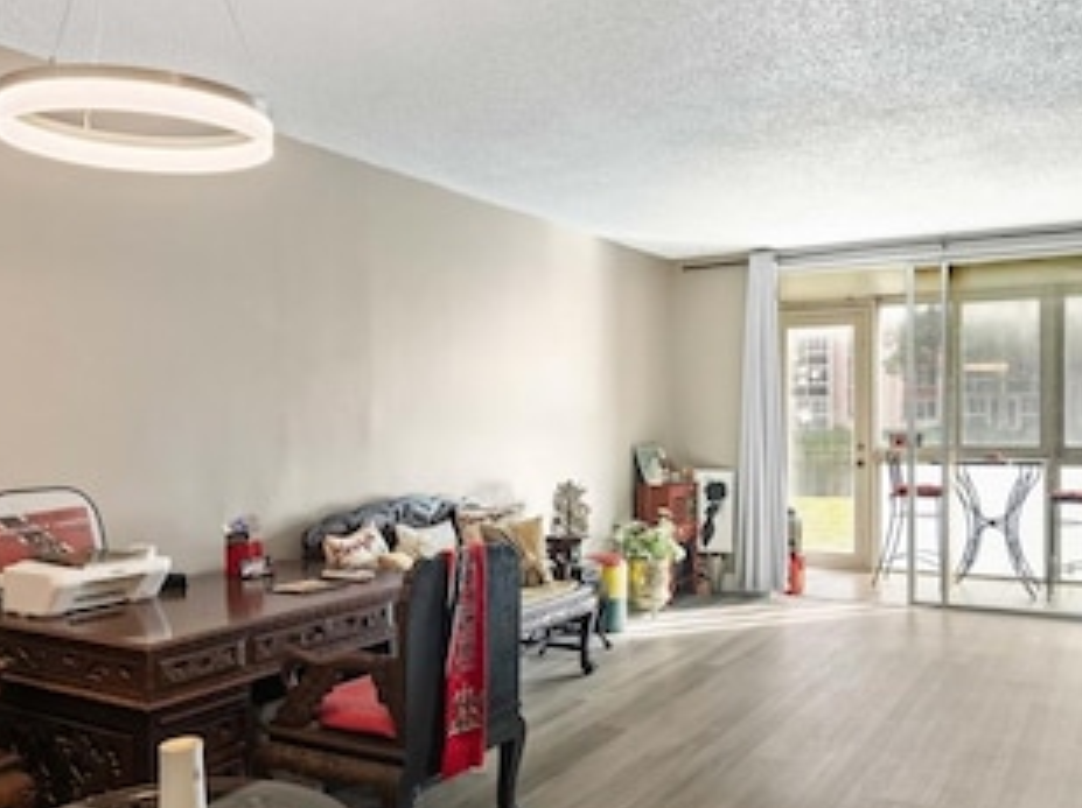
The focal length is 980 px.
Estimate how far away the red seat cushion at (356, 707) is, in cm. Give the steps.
Edges: (317, 718), (393, 718)
Actual span ≈ 24.3 cm
Apparent span = 393 − 317 = 76 px
Depth = focal length × actual span / apparent span = 980 × 24.3 / 76 = 313.3 cm
